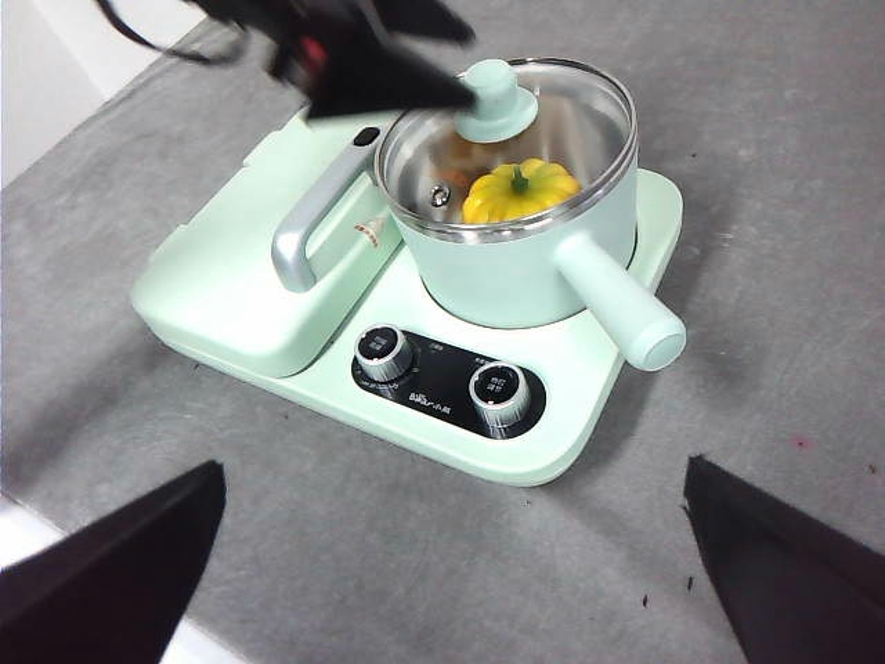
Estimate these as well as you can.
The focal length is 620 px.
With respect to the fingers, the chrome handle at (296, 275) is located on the left.
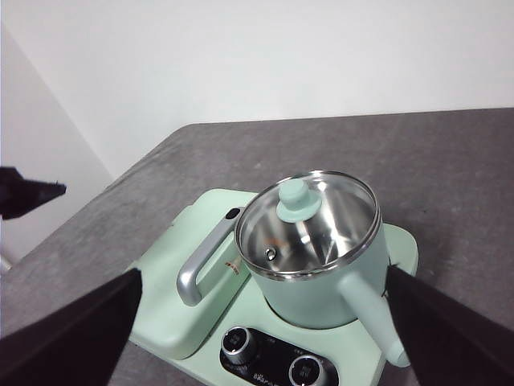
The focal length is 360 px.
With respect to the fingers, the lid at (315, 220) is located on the right.
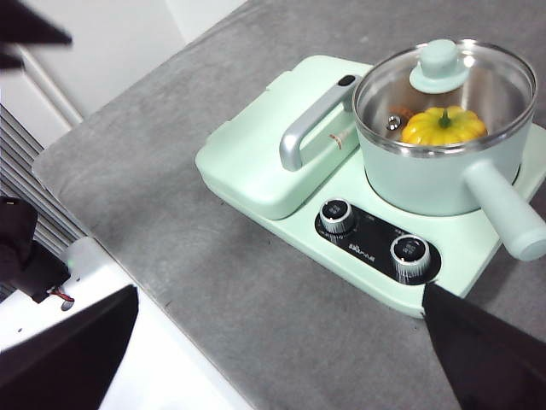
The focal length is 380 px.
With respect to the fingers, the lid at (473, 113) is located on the right.
